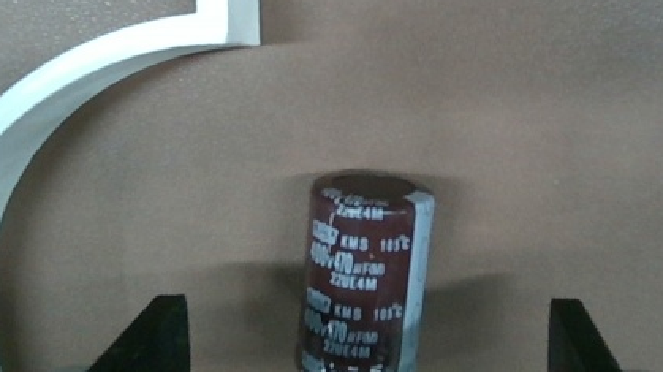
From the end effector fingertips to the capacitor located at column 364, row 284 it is 0.035 metres.
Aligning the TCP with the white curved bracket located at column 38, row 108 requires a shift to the left.
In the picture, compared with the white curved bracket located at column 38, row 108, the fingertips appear lower.
